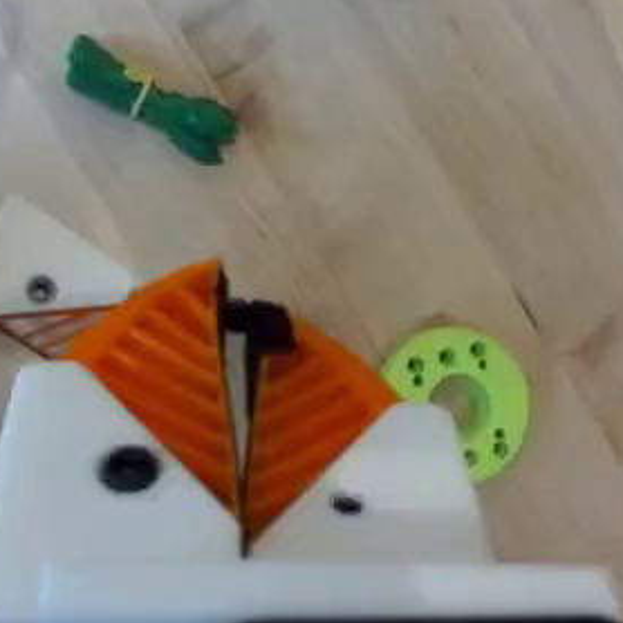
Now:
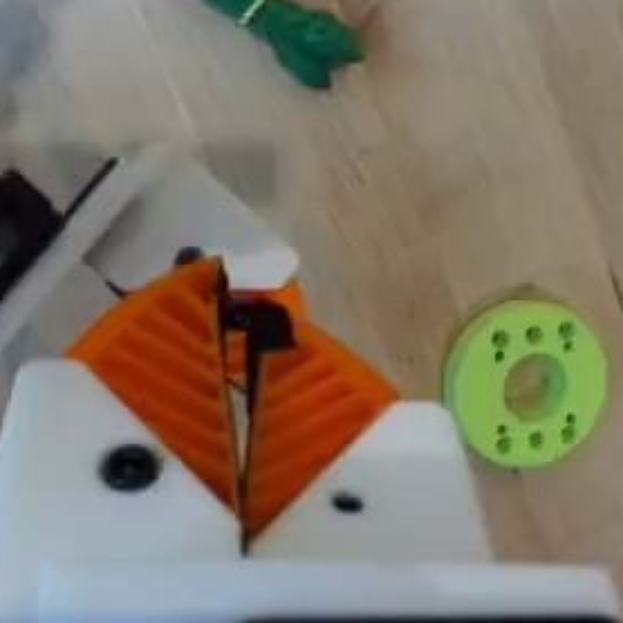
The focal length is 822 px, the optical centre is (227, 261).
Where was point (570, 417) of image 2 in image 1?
[499, 433]
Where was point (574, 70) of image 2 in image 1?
[443, 118]
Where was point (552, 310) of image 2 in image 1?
[462, 333]
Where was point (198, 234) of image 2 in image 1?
[40, 263]
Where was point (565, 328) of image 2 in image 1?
[477, 348]
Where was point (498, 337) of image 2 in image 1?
[414, 363]
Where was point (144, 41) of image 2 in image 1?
[54, 144]
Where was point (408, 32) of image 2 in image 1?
[286, 106]
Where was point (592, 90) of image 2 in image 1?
[464, 133]
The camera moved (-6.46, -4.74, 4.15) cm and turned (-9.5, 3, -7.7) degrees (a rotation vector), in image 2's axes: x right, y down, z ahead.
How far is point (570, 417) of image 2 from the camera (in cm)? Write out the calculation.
Match in image 1: (499, 433)
Lens distortion: small
With the camera's turn undone = (499, 433) rotated by (9.5, -3, 7.7) degrees = (431, 324)
Shift in x = 431 - 570 = -139 px
Pixels from centre = 431 - 227 = 204 px
Depth = (focal length * move right - pixels from centre * move ahead) / shift = (822 * (-6.46) - 204 * 4.15) / (-139) = (-5310.12 - 846.6) / (-139) = -6156.72 / (-139) = 44.3 cm
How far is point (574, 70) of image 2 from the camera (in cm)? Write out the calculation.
Match in image 1: (443, 118)
Lens distortion: small
With the camera's turn undone = (443, 118) rotated by (9.5, -3, 7.7) degrees = (432, 4)
Shift in x = 432 - 574 = -142 px
Pixels from centre = 432 - 227 = 205 px
Depth = (focal length * move right - pixels from centre * move ahead) / shift = (822 * (-6.46) - 205 * 4.15) / (-142) = (-5310.12 - 850.75) / (-142) = -6160.87 / (-142) = 43.4 cm
